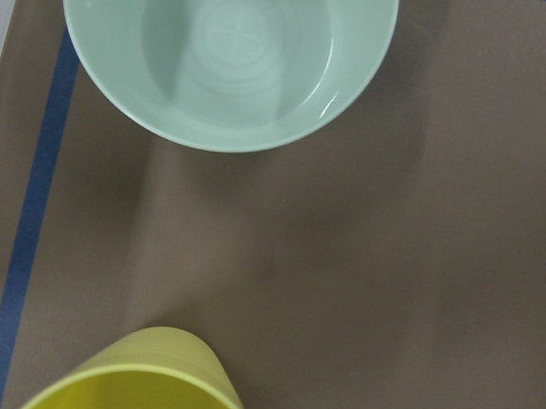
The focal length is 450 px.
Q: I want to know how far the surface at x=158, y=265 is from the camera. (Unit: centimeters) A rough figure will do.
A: Looks like 20 cm.
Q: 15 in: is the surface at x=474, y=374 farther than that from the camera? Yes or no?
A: no
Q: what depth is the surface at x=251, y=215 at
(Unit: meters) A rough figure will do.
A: I'd say 0.20 m.
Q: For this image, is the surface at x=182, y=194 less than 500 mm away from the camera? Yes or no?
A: yes
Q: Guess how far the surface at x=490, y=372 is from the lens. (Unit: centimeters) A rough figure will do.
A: I'd estimate 21 cm.
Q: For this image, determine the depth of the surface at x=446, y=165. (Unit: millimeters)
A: Estimated at 207 mm.
